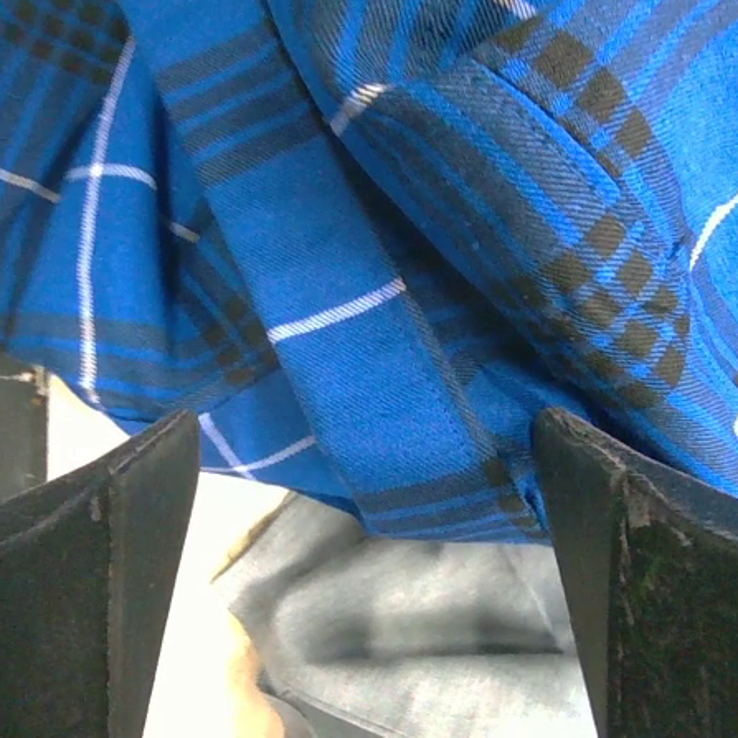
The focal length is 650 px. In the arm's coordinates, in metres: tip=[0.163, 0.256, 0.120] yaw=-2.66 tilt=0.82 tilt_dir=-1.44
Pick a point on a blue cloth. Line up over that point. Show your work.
Blue cloth: pixel (365, 205)
Where the gripper would land: (365, 419)
Gap right in the picture ≈ 0.002 m
Gap up in the picture ≈ 0.049 m
Picture right, in the arm's axes = (cos(yaw), sin(yaw)) = (cos(-2.66), sin(-2.66)) = (-0.886, -0.463)
Picture up, in the arm's axes = (-sin(yaw), cos(yaw)) = (0.463, -0.886)
Move = gap right × picture right + gap up × picture up = 0.002 × (-0.886, -0.463) + 0.049 × (0.463, -0.886) = (0.021, -0.044) m
New position = tip + move = (0.163, 0.256) + (0.021, -0.044) = (0.184, 0.212) m
Length of the move = √(0.021² + (-0.044)²) = 0.049 m
Lined up already (within 0.02 m)? 0.049 ≥ 0.02, so no
